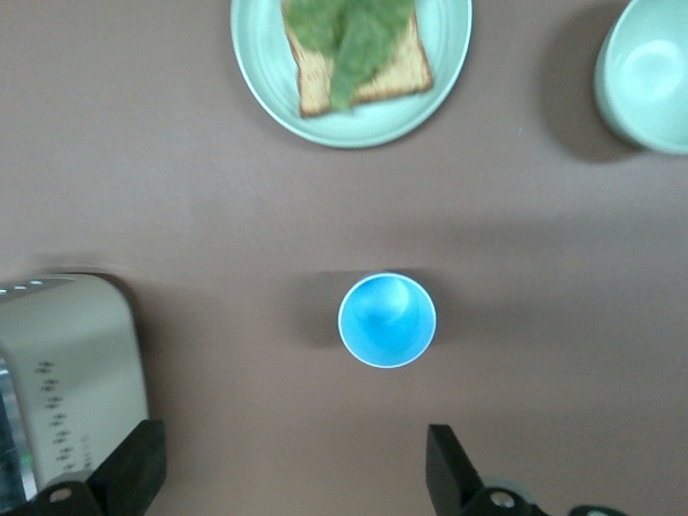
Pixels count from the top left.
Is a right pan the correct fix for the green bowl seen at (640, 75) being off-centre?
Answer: yes
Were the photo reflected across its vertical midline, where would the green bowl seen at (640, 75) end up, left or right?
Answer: left
